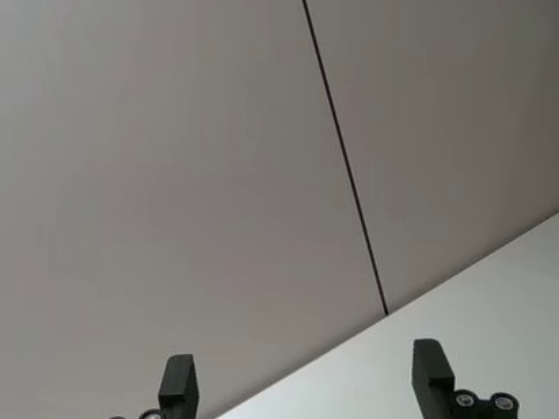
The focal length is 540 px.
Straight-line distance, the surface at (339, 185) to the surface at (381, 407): 22 cm.
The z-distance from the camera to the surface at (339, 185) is 56 cm.
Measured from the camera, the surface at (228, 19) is 48 cm away.
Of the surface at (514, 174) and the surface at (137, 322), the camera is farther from the surface at (514, 174).
